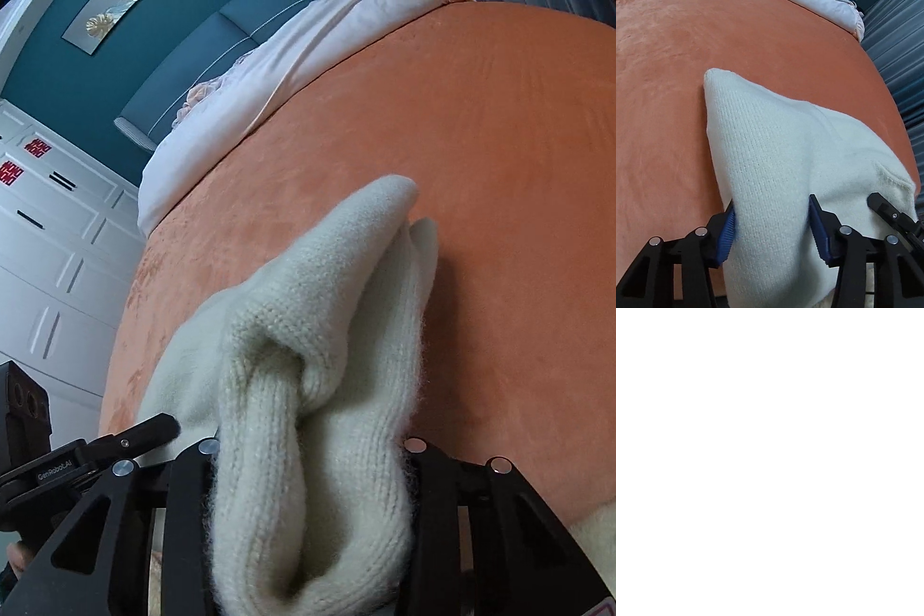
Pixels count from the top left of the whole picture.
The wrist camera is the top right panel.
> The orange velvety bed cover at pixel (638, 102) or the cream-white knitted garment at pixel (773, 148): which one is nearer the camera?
the cream-white knitted garment
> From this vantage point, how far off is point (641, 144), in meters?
0.148 m
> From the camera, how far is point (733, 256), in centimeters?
9.6 cm
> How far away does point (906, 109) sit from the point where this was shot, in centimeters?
101.3 cm
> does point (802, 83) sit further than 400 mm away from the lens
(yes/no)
no
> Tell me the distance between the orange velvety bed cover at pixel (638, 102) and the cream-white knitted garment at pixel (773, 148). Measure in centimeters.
19.0 cm
